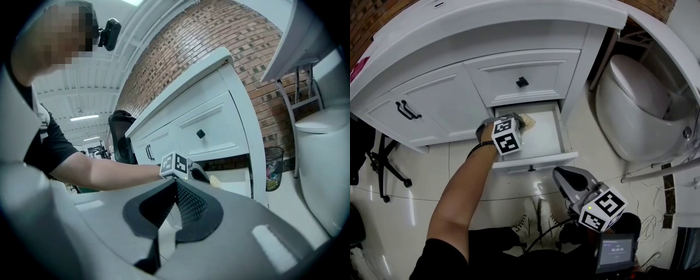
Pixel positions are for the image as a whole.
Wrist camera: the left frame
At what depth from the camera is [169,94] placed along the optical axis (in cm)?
33.9

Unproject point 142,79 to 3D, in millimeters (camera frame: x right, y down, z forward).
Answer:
(-623, -1112, 1276)

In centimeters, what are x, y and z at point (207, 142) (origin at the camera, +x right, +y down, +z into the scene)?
(12.8, 1.0, 31.2)

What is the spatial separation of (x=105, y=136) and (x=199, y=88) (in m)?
5.423

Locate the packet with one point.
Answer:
[214, 180]

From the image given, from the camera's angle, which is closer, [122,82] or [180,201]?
[180,201]

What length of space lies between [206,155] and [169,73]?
3.489 ft

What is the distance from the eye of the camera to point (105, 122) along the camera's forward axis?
3613 mm

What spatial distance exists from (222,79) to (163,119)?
0.338m

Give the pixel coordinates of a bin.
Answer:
(273, 163)

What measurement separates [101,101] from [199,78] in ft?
13.482

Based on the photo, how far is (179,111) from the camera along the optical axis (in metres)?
0.373

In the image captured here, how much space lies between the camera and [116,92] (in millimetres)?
2345

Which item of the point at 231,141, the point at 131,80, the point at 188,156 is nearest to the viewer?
the point at 231,141

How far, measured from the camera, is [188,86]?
0.308 metres

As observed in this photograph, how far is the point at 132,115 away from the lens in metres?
1.763

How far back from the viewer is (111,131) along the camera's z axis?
0.836 m

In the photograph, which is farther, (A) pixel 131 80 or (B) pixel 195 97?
(A) pixel 131 80

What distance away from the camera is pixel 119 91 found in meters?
2.164
